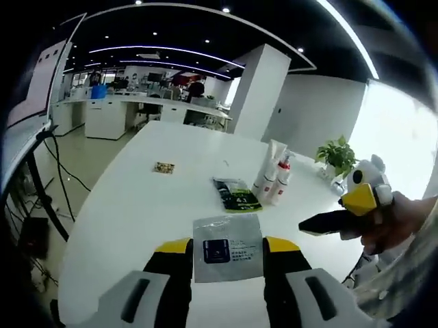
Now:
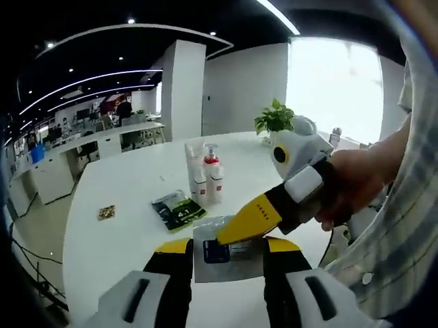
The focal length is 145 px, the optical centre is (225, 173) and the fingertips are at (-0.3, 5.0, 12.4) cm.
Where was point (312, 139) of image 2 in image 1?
[382, 174]
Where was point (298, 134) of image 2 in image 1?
[374, 166]
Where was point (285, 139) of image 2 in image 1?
[366, 166]
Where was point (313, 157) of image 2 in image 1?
[380, 187]
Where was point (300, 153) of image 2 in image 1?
[372, 181]
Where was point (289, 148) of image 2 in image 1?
[366, 174]
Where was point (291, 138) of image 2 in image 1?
[370, 166]
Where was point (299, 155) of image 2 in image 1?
[371, 182]
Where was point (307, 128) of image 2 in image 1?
[381, 164]
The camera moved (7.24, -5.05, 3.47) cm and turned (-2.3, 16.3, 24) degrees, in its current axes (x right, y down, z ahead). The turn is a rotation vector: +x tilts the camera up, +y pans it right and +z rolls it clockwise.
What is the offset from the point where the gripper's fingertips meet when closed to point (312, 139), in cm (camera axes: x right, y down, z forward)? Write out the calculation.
Same point in image 1: (382, 174)
Lens distortion: too large to triangulate
Depth ~ 14.6 cm
Right of the camera ~ 10.3 cm
Down from the camera ~ -4.0 cm
From the fingertips = (right, down, depth) - fingertips = (10.3, -4.0, 14.6) - (-0.3, 5.0, 12.4) = (10.6, -9.0, 2.2) cm
Would closing now pinch that exact spot? no
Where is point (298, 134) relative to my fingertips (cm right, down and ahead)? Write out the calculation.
Same point in image 1: (374, 166)
Lens distortion: too large to triangulate
Depth ~ 15.6 cm
Right of the camera ~ 8.8 cm
Down from the camera ~ -4.6 cm
From the fingertips = (right, down, depth) - fingertips = (8.8, -4.6, 15.6) - (-0.3, 5.0, 12.4) = (9.1, -9.6, 3.2) cm
Would closing now pinch that exact spot? no
